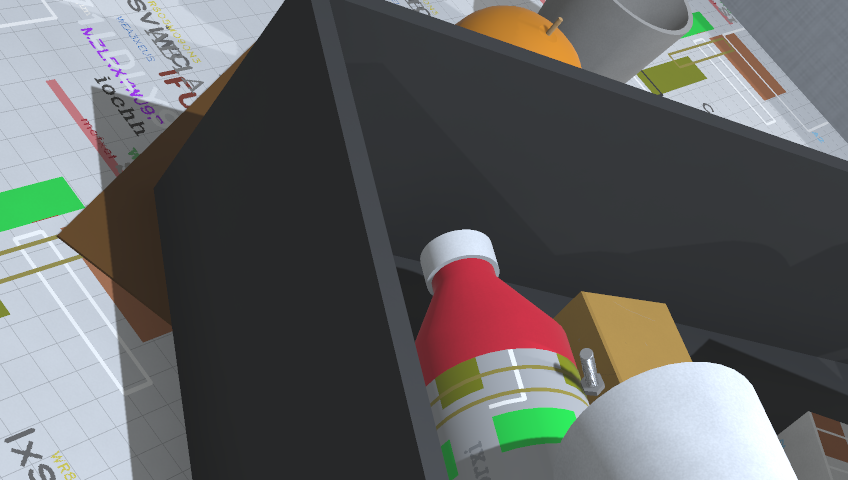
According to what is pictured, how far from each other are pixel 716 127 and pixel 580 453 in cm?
20.3

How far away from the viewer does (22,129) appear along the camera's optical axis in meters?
0.584

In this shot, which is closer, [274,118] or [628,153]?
[274,118]

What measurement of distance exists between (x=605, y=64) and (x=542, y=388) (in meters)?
0.260

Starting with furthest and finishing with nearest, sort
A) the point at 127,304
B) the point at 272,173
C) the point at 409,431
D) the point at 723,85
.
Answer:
the point at 723,85, the point at 127,304, the point at 272,173, the point at 409,431

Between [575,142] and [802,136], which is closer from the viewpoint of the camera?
[575,142]

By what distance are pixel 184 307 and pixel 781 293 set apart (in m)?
0.320

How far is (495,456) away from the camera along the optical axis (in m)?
0.532

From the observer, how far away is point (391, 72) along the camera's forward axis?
568 mm

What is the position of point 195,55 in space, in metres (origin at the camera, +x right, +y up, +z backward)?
(-0.100, 0.081, -0.672)

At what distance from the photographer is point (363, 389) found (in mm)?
444

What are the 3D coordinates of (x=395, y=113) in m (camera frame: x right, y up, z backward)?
(-0.011, 0.048, -0.586)

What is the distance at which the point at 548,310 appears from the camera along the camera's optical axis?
693 millimetres

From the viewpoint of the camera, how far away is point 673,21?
784 mm

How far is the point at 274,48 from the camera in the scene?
0.539 metres

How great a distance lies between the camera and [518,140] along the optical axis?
0.614 metres

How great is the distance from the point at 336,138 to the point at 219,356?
3.59 inches
